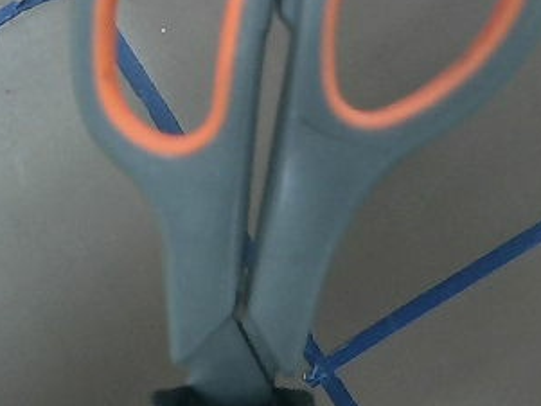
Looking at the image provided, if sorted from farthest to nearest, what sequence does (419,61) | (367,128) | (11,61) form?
(419,61) → (11,61) → (367,128)

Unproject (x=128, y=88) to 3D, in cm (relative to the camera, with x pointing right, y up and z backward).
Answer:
(-7.0, 5.7, -40.6)

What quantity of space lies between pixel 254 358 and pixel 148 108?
0.28 meters

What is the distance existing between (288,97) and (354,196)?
0.068ft

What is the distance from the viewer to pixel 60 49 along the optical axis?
0.40 metres

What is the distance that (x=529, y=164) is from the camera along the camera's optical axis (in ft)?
1.45

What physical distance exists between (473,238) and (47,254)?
219 mm

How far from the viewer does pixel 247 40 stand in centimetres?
13.6

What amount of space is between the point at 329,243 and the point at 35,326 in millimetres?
309

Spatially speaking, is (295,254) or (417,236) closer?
(295,254)

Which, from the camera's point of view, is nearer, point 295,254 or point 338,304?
point 295,254

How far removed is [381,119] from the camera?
5.59 inches

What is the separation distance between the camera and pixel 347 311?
0.44 m

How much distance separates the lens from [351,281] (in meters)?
0.44

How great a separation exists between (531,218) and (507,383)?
8.9 centimetres

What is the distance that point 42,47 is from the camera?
397 mm

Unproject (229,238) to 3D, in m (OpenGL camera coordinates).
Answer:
(-0.007, -0.006, -0.144)

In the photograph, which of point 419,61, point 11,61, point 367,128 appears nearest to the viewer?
point 367,128

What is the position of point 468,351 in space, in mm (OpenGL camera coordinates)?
(102, -77, -457)

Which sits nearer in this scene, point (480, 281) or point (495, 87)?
point (495, 87)

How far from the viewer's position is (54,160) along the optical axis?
408 mm

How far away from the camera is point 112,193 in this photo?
16.34 inches

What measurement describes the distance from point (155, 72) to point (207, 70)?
0.086 feet
